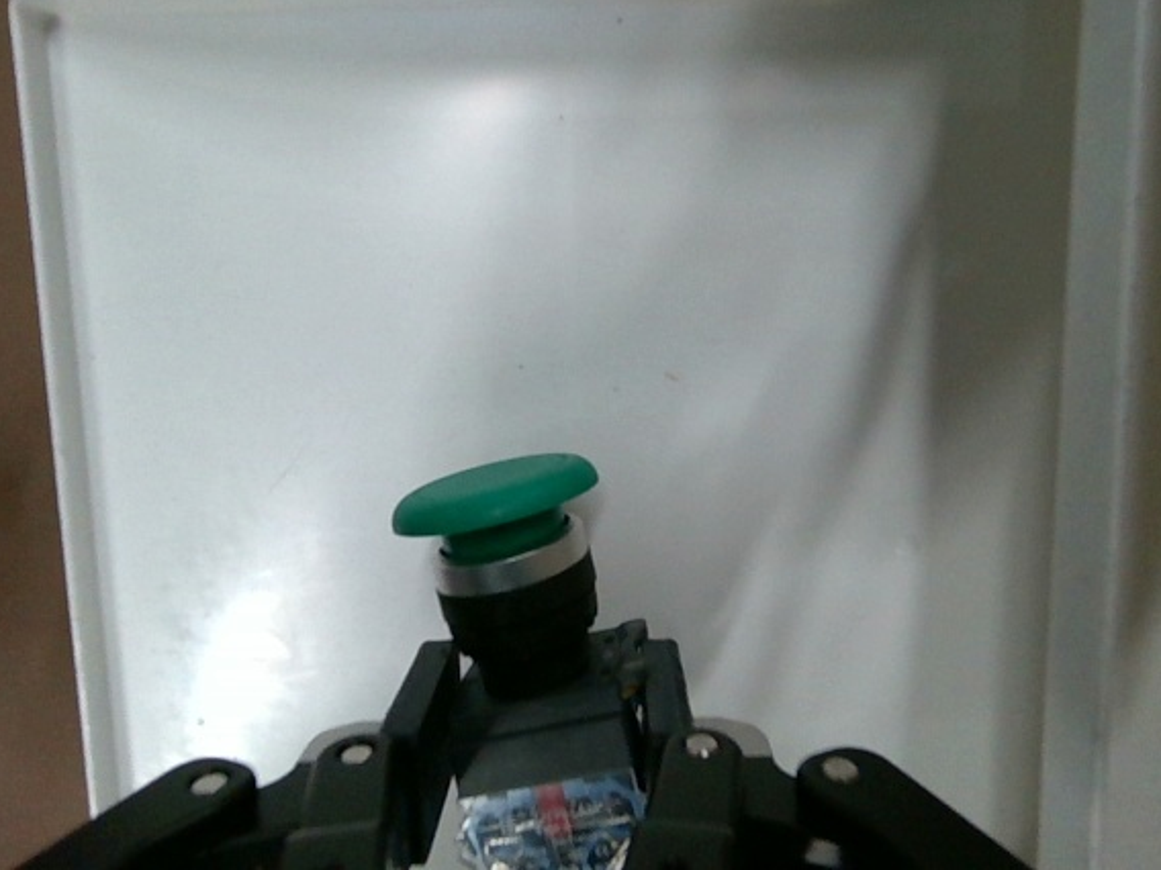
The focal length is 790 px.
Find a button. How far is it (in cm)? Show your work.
Location: (497, 503)
Opposite edges: (414, 537), (598, 481)
Size in the image = sqrt((598 - 414)^2 + (537 - 481)^2) = 192 px
True size ≈ 3.5 cm
Distance from the camera = focal length * true size / size in the image = 790 * 3.5 / 192 = 14.4 cm
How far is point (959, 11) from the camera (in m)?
0.16
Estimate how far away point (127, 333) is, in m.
0.17
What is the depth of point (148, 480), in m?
0.17
